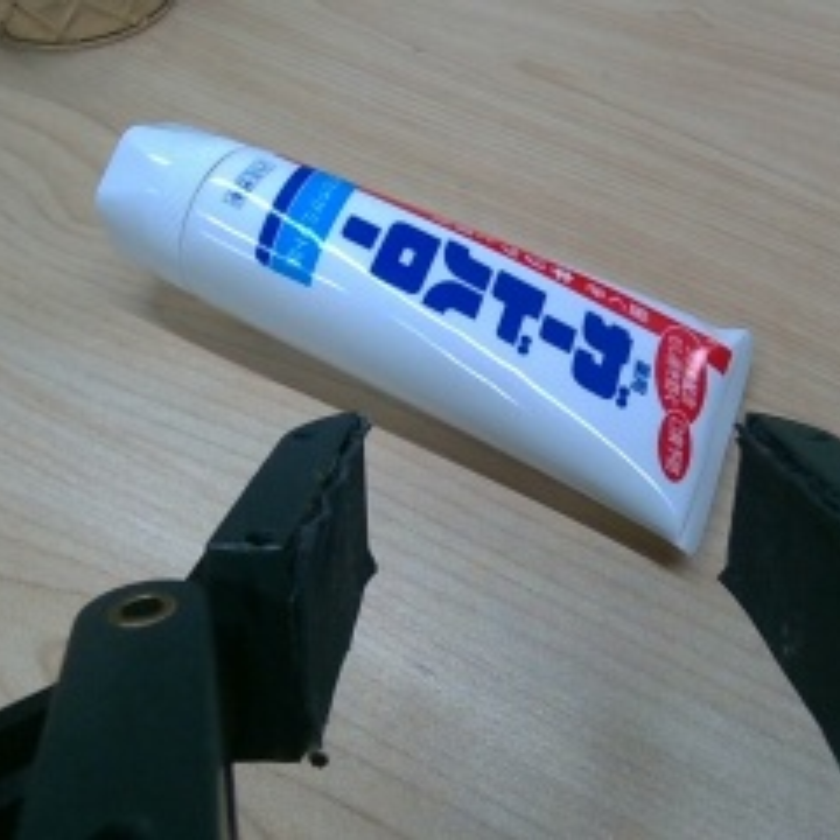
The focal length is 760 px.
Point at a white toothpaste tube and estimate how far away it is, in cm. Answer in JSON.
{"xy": [561, 365], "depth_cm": 16.1}
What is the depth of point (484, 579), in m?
0.159
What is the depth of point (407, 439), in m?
0.177
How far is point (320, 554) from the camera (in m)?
0.076
